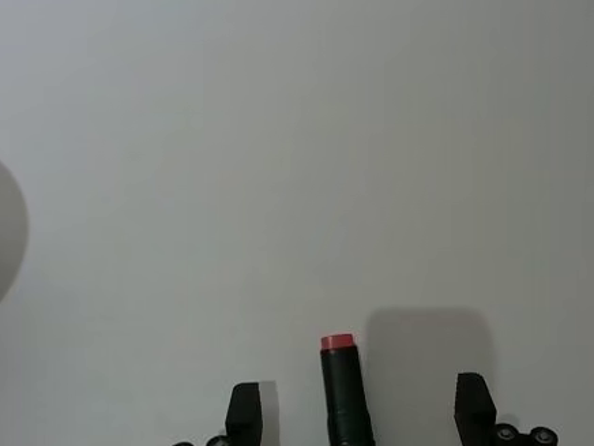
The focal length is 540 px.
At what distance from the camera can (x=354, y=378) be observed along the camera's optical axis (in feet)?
0.635

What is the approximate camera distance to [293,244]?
0.231 m

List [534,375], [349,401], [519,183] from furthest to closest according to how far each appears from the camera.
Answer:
[519,183], [534,375], [349,401]

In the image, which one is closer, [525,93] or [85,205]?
[85,205]

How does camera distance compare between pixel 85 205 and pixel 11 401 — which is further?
pixel 85 205

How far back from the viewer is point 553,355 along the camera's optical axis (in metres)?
0.218

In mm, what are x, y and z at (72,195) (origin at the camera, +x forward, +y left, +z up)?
(236, 94, 11)

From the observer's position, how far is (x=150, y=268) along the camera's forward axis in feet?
0.742

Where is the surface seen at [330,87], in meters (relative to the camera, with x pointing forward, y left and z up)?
(0.259, -0.016, 0.065)

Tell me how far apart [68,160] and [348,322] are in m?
0.139

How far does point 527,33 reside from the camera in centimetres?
27.4

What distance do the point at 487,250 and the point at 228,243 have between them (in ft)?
0.371

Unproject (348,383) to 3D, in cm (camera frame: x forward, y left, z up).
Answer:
(19.2, -1.9, -5.8)

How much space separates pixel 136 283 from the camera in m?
0.224

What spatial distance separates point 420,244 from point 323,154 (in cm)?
6.0

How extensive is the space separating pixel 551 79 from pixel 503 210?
0.263 feet

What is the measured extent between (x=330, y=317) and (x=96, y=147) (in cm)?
12.7

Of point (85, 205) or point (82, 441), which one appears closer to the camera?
point (82, 441)

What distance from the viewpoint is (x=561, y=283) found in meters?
0.228

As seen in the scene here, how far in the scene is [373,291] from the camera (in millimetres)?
224

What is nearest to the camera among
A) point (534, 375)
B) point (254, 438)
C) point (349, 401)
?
point (254, 438)

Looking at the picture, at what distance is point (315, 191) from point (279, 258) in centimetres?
3.5

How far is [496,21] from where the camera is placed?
27.6 cm
